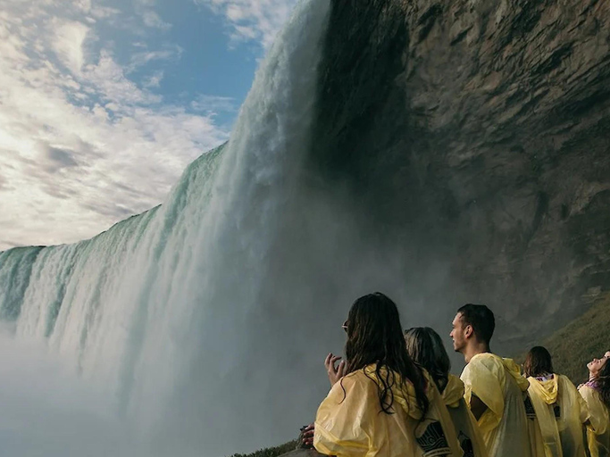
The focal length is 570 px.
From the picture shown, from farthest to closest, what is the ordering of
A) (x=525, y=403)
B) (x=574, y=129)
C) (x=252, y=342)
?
1. (x=252, y=342)
2. (x=574, y=129)
3. (x=525, y=403)

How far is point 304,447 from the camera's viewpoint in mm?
2379

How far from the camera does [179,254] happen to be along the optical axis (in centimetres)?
1933

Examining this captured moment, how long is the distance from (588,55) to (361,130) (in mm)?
7342

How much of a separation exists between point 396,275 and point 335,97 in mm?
6528

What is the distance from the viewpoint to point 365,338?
7.18ft

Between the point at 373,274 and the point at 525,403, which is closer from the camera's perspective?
the point at 525,403

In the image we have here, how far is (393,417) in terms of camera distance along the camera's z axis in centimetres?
206

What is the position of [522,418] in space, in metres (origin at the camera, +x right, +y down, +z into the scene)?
(1.18, 1.03, 3.08)

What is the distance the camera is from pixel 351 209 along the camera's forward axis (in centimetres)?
2047

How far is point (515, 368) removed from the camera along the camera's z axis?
314 cm

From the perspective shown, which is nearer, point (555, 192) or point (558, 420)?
point (558, 420)

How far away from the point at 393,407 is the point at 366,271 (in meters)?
18.4

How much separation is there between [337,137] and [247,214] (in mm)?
4107

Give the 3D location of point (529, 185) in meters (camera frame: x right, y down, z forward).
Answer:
(6.72, -1.30, 16.95)

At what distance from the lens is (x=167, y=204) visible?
21804 millimetres

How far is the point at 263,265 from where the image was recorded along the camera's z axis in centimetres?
1820

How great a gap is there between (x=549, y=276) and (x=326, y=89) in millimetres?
9052

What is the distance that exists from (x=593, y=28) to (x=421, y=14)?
4.70 metres

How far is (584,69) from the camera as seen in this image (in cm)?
1415

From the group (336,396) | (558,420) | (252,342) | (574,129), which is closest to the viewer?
(336,396)

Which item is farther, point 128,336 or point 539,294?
point 128,336

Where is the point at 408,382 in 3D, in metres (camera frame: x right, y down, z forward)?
(0.39, 0.58, 2.13)
